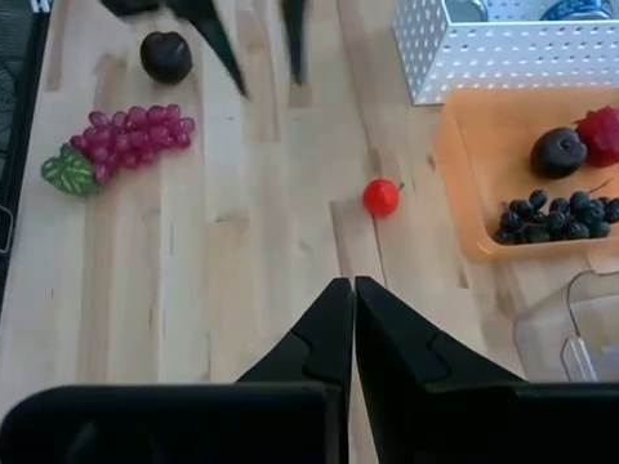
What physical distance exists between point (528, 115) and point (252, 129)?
0.331 m

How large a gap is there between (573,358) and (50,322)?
45.0 cm

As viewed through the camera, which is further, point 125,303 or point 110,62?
point 110,62

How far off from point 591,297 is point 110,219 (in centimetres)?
50.9

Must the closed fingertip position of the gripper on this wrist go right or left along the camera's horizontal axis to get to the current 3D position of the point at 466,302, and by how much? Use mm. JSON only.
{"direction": "right", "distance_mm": 147}

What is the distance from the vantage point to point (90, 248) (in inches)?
16.56

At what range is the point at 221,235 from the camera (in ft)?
1.428

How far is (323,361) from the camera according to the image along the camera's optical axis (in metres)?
0.065

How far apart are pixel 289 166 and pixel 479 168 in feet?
0.729

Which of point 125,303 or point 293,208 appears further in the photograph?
point 293,208

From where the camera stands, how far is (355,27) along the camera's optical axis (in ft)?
1.862

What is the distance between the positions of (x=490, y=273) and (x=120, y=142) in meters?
0.403

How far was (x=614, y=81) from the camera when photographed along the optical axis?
515mm

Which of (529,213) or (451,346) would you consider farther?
(529,213)

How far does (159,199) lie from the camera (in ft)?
1.466

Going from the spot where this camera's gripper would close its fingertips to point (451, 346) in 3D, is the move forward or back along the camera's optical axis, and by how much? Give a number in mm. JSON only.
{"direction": "back", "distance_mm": 39}

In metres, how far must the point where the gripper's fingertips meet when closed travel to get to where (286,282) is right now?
0.315

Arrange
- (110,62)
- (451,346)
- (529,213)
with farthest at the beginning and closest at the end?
(110,62)
(529,213)
(451,346)

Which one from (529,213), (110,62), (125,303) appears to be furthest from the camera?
(110,62)

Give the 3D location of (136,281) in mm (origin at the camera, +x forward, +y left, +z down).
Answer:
(410, 168, 48)

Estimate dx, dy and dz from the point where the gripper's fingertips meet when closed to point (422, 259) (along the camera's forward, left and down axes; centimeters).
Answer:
(33.1, -10.5, 1.1)

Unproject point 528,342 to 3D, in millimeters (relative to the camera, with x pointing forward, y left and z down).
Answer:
(412, -218, 110)

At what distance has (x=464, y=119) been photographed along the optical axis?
49.1 cm

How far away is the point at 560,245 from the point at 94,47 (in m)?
0.575

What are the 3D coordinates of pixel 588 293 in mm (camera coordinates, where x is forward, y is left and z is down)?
(437, -297, 65)

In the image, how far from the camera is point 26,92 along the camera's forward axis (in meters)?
0.489

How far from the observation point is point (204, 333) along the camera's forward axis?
39.6 centimetres
